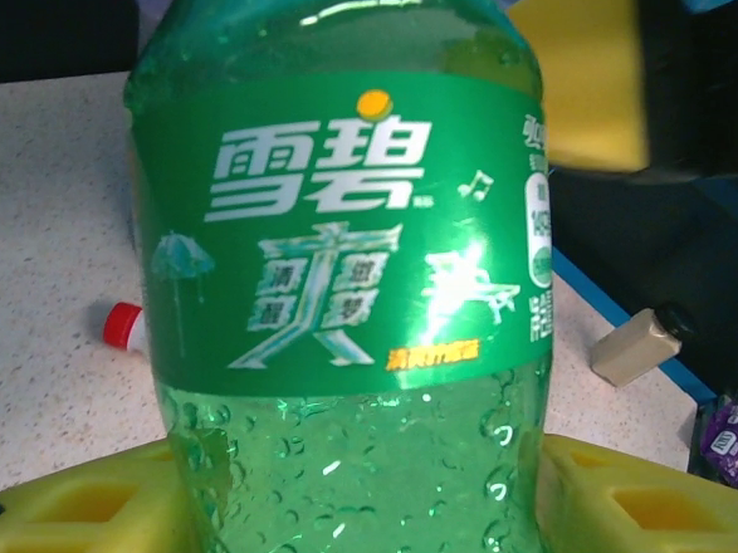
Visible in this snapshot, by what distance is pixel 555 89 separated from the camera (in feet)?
0.39

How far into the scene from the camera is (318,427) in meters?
0.05

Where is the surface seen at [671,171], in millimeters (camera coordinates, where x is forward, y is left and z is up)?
(131, -81, 28)

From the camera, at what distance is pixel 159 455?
3.10 inches

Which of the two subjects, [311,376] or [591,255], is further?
[591,255]

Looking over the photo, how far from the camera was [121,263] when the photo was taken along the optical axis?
1.208 feet

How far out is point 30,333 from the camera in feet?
1.01

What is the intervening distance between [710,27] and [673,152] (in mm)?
32

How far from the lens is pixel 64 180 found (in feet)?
1.28

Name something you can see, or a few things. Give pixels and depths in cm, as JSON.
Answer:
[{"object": "green bottle", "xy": [343, 293], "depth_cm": 5.0}]

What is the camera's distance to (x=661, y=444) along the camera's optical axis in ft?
1.70

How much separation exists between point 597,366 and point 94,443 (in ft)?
1.60

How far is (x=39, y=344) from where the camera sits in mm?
307

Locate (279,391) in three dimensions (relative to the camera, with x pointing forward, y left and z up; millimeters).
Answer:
(52, 9, -12)

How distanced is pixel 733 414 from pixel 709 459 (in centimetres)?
9.4

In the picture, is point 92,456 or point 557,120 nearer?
point 557,120

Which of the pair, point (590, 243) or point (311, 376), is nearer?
point (311, 376)

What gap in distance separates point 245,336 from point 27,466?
0.29 m
